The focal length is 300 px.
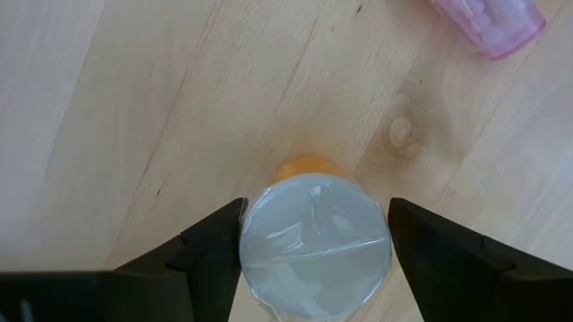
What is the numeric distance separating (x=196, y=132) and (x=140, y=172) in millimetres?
36

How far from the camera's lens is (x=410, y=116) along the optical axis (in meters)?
0.140

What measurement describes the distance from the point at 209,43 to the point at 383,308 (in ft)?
0.528

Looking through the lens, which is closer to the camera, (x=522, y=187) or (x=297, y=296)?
(x=297, y=296)

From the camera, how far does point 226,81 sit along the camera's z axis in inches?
5.50

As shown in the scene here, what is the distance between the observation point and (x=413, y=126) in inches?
5.53

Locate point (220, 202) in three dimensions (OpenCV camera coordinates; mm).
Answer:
(-33, 21, 150)

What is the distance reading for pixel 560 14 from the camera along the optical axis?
129mm

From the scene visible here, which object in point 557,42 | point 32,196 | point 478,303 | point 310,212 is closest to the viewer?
point 478,303

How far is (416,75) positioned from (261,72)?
7.2 centimetres

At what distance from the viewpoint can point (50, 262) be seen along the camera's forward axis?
0.519ft

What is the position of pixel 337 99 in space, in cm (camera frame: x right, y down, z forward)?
(2.4, -2.9, 14.0)

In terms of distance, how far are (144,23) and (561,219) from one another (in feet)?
0.734

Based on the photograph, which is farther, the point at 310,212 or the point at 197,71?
the point at 197,71

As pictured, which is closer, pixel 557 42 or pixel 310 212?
pixel 310 212

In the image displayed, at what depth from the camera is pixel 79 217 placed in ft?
0.503

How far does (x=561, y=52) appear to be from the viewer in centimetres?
13.3

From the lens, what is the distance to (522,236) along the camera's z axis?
14.8cm

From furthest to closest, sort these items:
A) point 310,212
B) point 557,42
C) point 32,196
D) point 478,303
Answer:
point 32,196, point 557,42, point 310,212, point 478,303

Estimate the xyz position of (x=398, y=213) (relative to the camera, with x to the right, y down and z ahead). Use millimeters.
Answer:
(36, 17, 95)

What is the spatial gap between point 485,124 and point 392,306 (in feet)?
0.343

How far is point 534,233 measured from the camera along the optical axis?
14.8cm

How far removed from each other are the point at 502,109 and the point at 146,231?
0.608 ft
